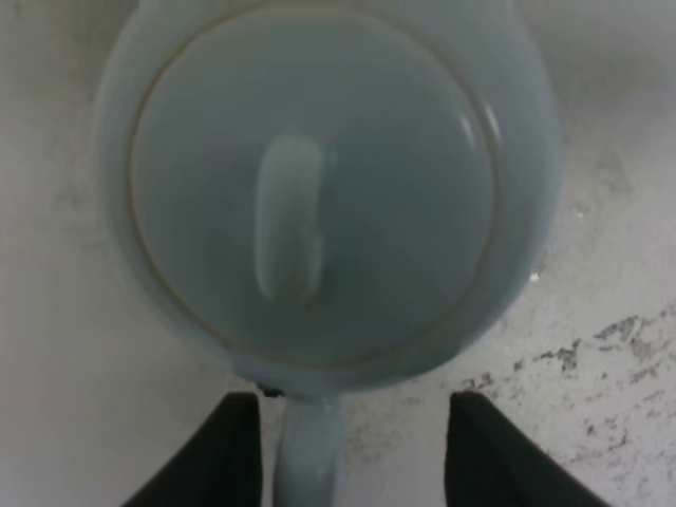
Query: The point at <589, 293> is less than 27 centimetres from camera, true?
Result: yes
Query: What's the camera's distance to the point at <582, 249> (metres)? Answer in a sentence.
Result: The distance between the lens and the point at <582, 249> is 0.154 metres.
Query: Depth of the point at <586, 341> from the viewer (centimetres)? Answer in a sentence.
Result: From the lens, the point at <586, 341> is about 16.2 centimetres away.
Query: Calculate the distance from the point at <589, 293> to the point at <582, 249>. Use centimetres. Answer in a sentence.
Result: distance from the point at <589, 293> to the point at <582, 249> is roughly 1.1 centimetres
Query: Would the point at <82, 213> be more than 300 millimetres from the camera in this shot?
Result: no
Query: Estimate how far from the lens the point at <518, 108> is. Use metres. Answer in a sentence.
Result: From where the picture was taken, the point at <518, 108> is about 0.143 metres away.
